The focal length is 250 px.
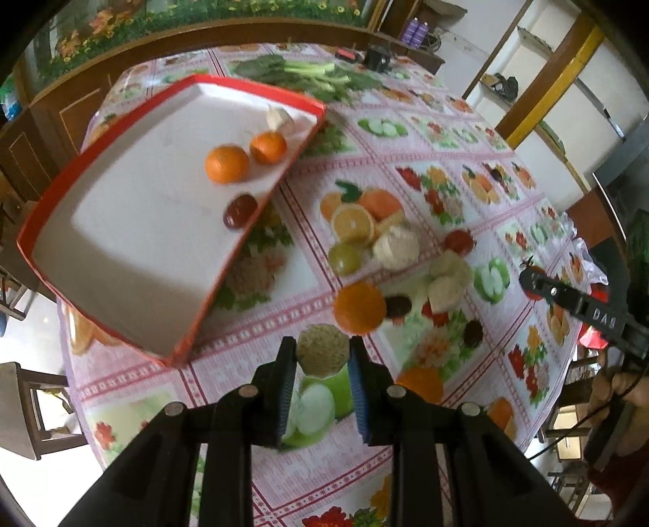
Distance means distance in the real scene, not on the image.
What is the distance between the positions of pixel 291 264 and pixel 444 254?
0.13 metres

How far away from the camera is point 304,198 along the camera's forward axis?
21.1 cm

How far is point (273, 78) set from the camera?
0.933 feet

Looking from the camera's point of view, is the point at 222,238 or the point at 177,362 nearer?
the point at 177,362

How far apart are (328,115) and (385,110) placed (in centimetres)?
11.5

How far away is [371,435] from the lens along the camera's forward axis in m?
0.07

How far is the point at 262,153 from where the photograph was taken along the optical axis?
193mm

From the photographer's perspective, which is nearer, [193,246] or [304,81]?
[193,246]

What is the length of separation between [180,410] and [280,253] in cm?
13.7

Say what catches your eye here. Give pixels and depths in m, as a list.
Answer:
- tablecloth (260, 324): 0.160 m
- rough tan round fruit (323, 349): 0.109 m

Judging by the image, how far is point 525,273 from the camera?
16.3cm

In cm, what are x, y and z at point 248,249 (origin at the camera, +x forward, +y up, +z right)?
(18.0, 2.2, -5.4)

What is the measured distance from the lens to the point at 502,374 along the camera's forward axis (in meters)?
0.19

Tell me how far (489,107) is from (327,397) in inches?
69.72

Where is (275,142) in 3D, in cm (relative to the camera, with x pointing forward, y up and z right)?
(19.2, 11.9, -4.0)

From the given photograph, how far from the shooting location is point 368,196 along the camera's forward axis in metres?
0.23

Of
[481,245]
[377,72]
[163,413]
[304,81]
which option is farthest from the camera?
[377,72]

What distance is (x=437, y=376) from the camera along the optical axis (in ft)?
0.49
